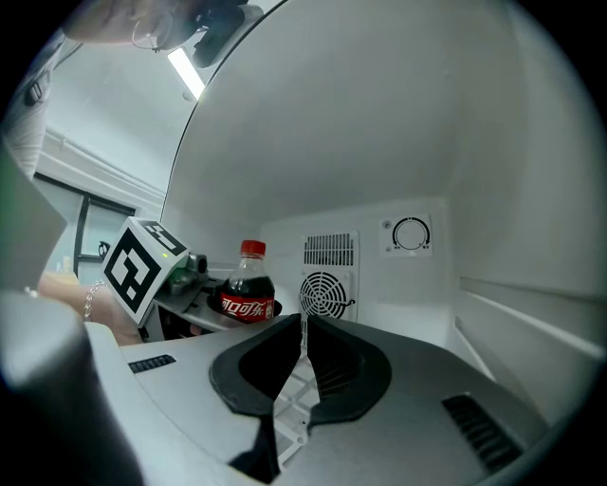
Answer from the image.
The small round fan at x=326, y=294 lies at roughly 20 centimeters from the camera.
The z-distance from the camera to the slotted vent at x=329, y=249 is 22 centimeters.
The actual distance between the slotted vent at x=329, y=249 and the small round fan at x=326, y=294 is close to 7 centimeters.
The estimated distance from the spot at pixel x=436, y=241 to the round dial at x=411, y=233 is 3 centimeters.
